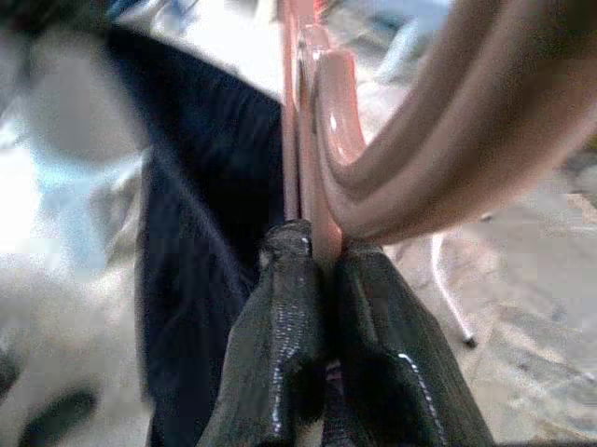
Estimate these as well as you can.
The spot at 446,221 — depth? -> Roughly 6.5 centimetres
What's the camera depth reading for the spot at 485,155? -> Roughly 5.4 centimetres
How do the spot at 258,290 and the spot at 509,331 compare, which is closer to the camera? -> The spot at 258,290
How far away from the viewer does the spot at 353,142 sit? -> Roughly 6.9 centimetres
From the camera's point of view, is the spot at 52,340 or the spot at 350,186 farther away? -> The spot at 52,340
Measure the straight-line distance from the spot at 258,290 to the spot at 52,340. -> Roughly 93.8 centimetres
